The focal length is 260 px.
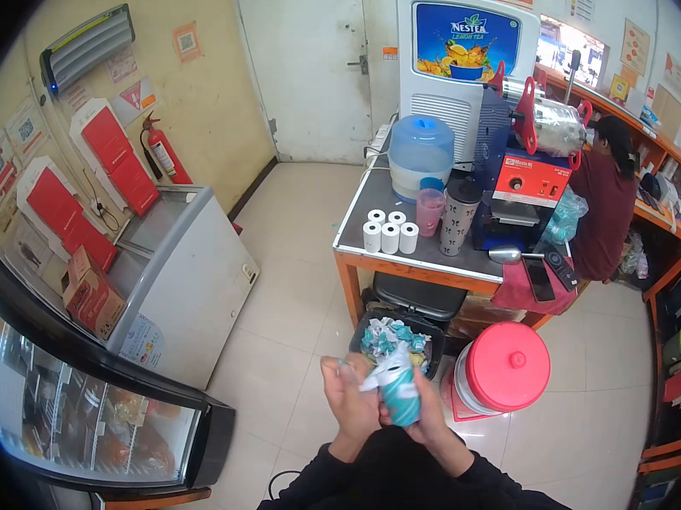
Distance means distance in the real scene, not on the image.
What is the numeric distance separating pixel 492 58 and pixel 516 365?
964mm

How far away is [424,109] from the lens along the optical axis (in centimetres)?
75.8

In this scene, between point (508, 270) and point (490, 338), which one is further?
point (490, 338)

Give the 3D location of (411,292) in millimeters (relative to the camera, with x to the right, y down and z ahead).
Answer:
(271, 148, 985)

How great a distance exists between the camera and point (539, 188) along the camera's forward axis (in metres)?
0.48

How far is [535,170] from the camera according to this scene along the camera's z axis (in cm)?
45.8

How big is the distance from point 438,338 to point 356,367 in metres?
0.79

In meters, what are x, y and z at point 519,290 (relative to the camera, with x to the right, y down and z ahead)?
(0.515, 0.106, 0.629)

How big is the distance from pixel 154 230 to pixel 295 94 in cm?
153.9

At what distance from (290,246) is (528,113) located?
1.71 metres

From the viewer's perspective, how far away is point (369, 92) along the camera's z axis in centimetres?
169.9

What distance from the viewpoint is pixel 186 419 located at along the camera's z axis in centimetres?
89.0

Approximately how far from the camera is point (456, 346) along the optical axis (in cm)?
119.3

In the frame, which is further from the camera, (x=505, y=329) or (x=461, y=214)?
(x=505, y=329)

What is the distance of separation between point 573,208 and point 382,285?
770 millimetres

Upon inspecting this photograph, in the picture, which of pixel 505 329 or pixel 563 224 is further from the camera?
pixel 505 329

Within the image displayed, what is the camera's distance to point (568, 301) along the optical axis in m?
0.58

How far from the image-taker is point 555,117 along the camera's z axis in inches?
12.77

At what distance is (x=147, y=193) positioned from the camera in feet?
3.68

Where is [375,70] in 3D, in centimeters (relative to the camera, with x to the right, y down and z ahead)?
(22.8, -133.1, 153.8)

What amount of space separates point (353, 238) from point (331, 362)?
50.8cm
